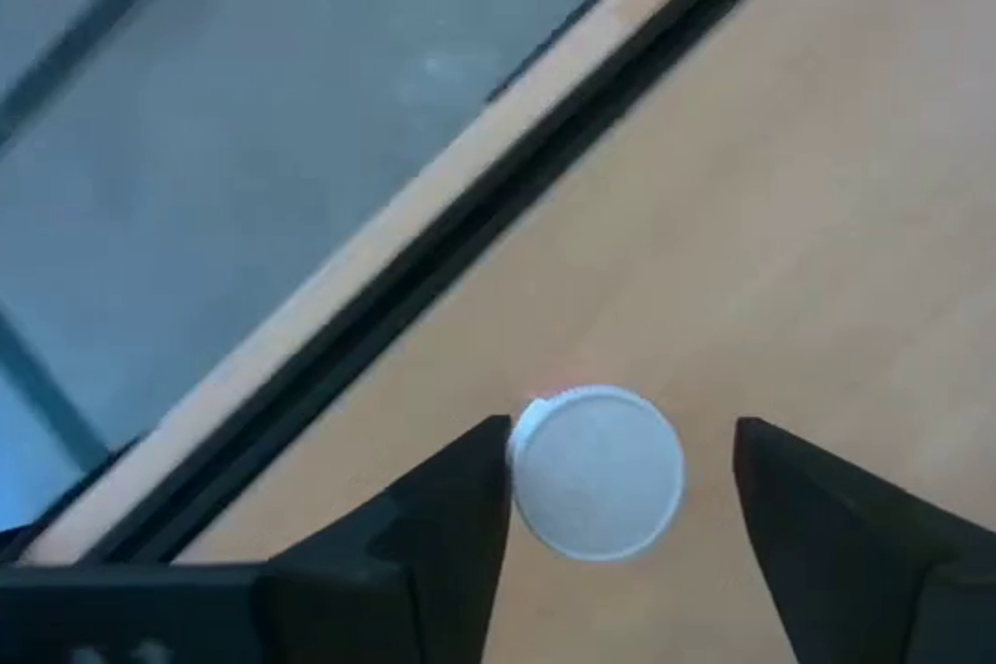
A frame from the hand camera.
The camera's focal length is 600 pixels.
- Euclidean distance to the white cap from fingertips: 0.020 metres
